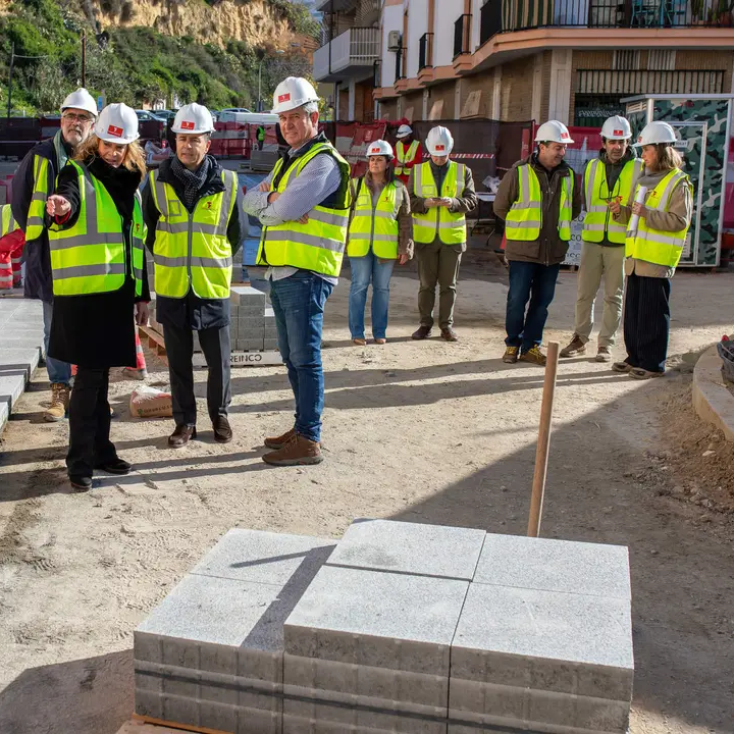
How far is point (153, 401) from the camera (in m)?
7.703
